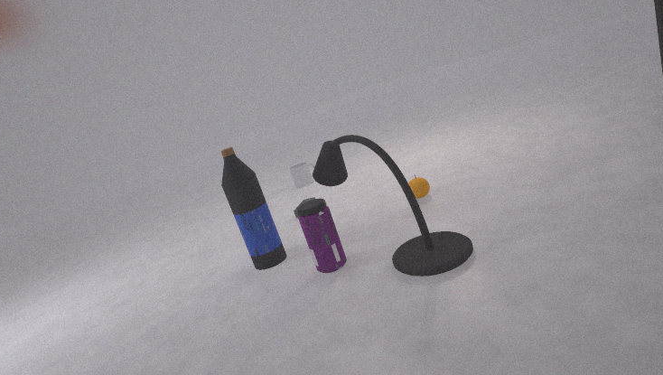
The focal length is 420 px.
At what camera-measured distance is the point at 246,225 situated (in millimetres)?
1012

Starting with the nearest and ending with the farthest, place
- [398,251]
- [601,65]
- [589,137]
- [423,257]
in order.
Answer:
[423,257], [398,251], [589,137], [601,65]

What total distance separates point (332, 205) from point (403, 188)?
22.73 inches

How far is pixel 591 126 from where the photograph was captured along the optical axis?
1.302 metres

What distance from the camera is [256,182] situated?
1019 mm

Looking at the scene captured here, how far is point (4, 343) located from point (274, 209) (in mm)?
902

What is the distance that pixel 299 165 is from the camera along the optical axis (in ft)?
5.919

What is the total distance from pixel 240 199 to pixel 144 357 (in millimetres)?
391

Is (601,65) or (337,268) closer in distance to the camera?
(337,268)

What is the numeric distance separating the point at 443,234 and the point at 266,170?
1719mm

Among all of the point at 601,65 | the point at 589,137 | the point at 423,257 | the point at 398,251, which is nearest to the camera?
the point at 423,257

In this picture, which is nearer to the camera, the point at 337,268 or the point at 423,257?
the point at 423,257

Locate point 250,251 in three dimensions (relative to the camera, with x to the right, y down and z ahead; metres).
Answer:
(-0.204, 0.162, 1.041)

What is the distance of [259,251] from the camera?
102.8 cm

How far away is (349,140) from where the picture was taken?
90.2 centimetres

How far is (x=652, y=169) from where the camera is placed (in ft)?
2.953

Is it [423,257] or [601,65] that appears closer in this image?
[423,257]

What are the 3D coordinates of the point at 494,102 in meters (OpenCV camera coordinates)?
(0.818, -0.426, 2.156)

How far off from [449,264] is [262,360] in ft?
1.199

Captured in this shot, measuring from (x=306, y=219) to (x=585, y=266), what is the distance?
0.495 metres

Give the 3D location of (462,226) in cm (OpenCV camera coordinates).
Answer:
(28.3, 8.5, 92.5)

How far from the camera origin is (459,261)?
765 mm

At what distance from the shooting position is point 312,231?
2.890 feet
